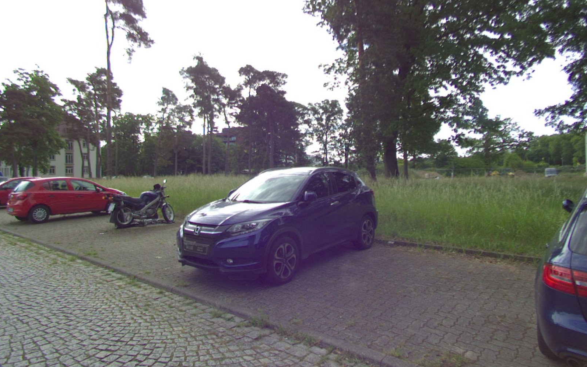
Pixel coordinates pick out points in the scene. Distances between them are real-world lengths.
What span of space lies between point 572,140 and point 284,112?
4410 cm

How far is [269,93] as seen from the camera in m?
64.1

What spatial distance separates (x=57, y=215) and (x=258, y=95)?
52.4m

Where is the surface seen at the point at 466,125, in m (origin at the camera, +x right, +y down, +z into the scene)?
(13.12, -4.36, 28.92)

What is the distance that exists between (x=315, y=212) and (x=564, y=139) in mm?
15887

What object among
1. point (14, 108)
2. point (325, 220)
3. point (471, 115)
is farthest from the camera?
point (14, 108)

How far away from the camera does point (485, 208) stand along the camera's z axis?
832 cm

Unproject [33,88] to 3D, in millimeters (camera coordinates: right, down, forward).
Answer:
(-47923, -16925, 63849)

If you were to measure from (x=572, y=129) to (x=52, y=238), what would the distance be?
784 inches

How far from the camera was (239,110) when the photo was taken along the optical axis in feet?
256

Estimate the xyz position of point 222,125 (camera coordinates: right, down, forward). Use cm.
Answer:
(-1277, -1021, 6484)

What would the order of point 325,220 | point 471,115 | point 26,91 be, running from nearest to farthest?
point 325,220, point 471,115, point 26,91

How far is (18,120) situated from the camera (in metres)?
45.1

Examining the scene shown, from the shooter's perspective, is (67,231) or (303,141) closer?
(67,231)

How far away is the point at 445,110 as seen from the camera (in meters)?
28.1

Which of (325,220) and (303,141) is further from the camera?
(303,141)

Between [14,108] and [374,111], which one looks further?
[14,108]

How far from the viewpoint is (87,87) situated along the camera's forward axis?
55968 millimetres

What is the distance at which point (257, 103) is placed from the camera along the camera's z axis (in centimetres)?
5995

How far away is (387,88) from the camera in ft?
81.9

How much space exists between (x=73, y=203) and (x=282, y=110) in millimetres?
46977

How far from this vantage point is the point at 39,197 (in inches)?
451

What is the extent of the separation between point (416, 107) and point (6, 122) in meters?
49.9
